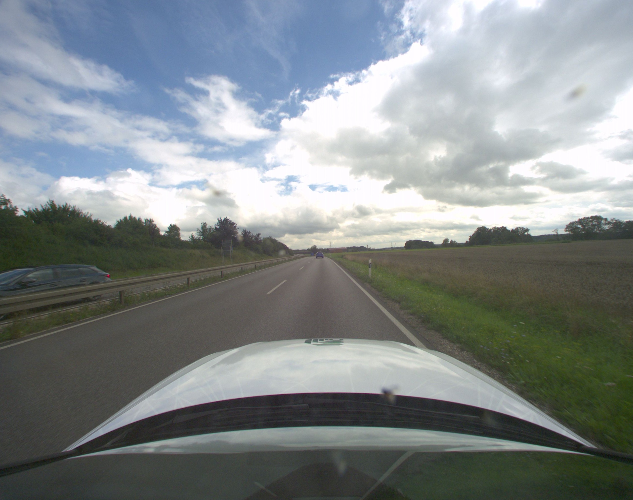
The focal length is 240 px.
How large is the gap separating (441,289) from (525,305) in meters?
3.58

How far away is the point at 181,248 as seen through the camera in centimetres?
5031

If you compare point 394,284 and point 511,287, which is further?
point 394,284

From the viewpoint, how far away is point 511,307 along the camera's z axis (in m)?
6.08

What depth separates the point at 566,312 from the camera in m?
5.14

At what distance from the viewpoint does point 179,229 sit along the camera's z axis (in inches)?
2068

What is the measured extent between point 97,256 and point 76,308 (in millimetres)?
27497

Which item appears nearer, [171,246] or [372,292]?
[372,292]

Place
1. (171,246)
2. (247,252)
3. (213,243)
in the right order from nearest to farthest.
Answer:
(171,246) → (213,243) → (247,252)

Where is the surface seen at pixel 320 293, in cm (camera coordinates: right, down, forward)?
(-3, 158, 853)

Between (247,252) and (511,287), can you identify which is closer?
(511,287)

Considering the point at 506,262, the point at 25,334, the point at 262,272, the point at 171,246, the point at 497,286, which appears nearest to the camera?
the point at 25,334

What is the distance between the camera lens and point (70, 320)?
19.5 ft

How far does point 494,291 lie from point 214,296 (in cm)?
954

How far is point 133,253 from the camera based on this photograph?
109 ft

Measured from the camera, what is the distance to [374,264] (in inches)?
938

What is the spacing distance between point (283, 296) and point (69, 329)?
5.04m

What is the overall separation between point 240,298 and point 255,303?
118cm

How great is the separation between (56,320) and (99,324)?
1471mm

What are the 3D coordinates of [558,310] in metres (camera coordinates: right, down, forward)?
(5.33, 1.37, 5.30)

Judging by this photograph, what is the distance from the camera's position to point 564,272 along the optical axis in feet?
31.0

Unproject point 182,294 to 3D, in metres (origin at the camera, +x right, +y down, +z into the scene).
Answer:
(-5.33, 1.76, 9.13)

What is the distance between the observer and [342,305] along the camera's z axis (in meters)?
6.61
